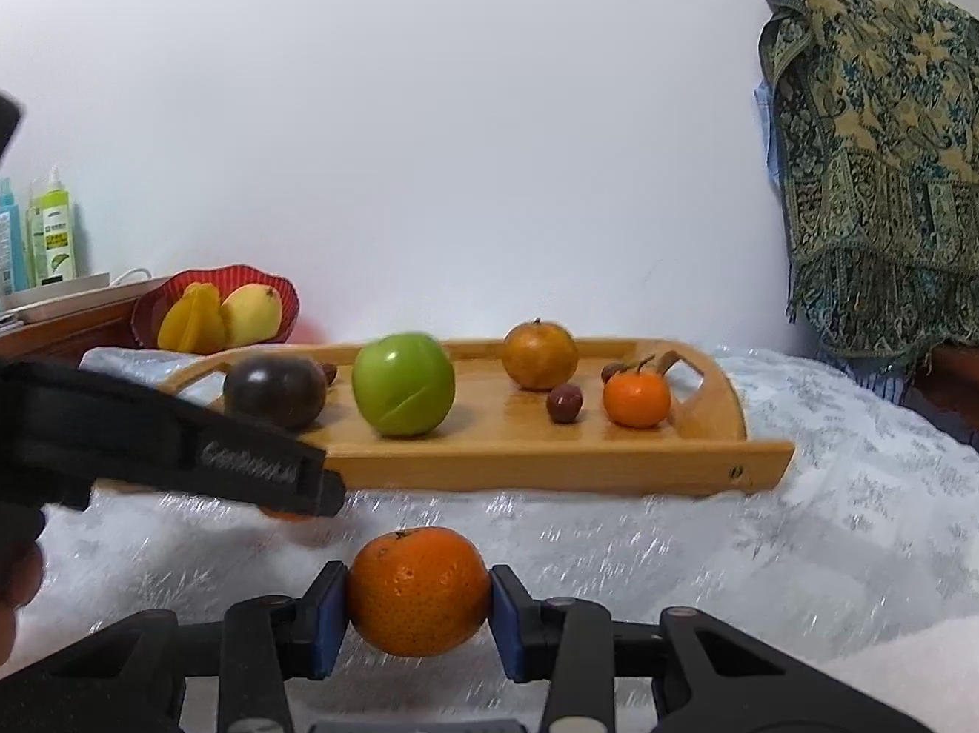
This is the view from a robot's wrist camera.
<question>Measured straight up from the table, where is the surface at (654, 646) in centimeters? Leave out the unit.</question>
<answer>5.9</answer>
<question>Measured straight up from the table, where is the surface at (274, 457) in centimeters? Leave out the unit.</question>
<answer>8.0</answer>
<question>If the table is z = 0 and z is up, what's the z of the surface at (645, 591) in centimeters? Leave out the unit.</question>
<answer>0.0</answer>
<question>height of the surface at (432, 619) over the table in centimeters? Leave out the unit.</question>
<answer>4.7</answer>
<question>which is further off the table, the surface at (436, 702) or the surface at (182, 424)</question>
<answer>surface at (182, 424)</answer>
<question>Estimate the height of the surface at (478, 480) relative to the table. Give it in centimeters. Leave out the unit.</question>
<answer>1.5</answer>
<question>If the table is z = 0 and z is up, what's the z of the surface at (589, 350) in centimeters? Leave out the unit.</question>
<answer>1.5</answer>
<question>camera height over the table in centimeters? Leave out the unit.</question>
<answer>12.7</answer>
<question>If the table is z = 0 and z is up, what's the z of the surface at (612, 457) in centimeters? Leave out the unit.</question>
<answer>2.6</answer>
